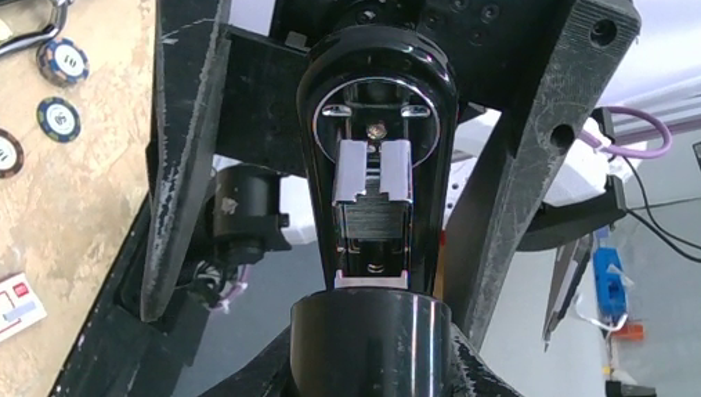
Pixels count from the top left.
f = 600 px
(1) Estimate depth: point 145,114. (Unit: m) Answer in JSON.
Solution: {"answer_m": 0.644}
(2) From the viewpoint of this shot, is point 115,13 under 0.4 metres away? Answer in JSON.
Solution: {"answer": false}
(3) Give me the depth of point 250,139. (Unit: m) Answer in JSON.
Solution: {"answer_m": 0.213}
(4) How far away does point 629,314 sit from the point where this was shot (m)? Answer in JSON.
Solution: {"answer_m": 2.893}
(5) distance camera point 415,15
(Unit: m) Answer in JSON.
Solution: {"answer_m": 0.196}
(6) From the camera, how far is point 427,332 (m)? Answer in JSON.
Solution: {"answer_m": 0.101}
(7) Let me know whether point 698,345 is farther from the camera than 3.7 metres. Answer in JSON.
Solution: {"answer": false}
